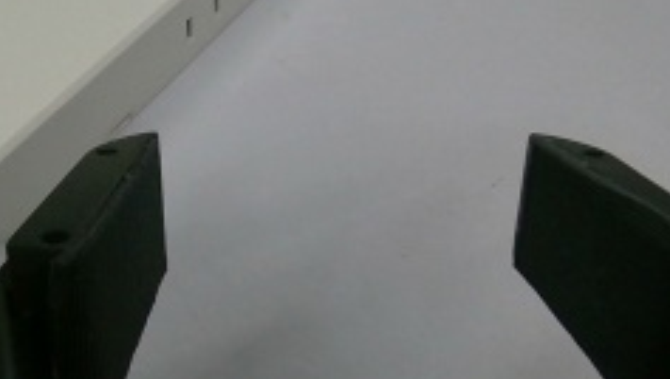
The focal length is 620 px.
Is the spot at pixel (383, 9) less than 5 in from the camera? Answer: no
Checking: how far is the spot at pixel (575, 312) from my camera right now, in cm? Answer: Relative to the camera, the spot at pixel (575, 312) sits at a depth of 9.4 cm.
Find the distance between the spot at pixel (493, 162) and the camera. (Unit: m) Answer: The spot at pixel (493, 162) sits 0.169 m from the camera.
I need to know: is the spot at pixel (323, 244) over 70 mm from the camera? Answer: yes
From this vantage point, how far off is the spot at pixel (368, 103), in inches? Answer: The range from the camera to the spot at pixel (368, 103) is 6.8 in.
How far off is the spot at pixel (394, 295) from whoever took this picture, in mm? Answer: The spot at pixel (394, 295) lies at roughly 143 mm from the camera.
